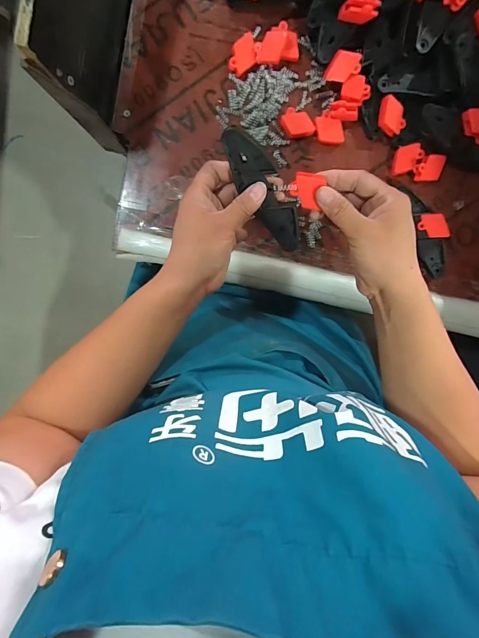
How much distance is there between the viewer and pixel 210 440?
0.20 m

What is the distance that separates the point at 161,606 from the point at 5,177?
1.42 meters

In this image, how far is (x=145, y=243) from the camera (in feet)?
1.49

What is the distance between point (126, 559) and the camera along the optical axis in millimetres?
128

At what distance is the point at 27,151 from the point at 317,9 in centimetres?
110.8

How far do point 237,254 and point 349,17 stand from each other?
11.57 inches

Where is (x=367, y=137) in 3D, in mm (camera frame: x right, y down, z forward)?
(167, -236, 436)

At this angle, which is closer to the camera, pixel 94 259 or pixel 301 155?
pixel 301 155

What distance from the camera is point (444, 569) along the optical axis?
0.14 meters

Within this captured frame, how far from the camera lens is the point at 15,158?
3.719 ft

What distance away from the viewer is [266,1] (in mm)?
413

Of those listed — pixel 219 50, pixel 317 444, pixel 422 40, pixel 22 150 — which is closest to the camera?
pixel 317 444

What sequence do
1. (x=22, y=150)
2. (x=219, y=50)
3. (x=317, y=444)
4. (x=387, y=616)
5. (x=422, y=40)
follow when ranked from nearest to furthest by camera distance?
(x=387, y=616)
(x=317, y=444)
(x=422, y=40)
(x=219, y=50)
(x=22, y=150)

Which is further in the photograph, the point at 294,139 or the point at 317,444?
the point at 294,139

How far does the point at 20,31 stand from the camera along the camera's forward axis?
0.930 feet

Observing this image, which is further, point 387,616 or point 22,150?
point 22,150

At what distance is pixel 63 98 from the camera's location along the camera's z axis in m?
0.35

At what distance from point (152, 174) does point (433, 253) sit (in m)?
0.38

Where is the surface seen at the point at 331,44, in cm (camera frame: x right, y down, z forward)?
(11.1, -33.0, 40.2)

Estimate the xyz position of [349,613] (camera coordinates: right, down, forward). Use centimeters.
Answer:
(4.3, 11.5, 13.1)

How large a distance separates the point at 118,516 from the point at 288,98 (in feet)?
1.55

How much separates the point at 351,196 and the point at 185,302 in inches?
7.54

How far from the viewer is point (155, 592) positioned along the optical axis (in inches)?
4.67
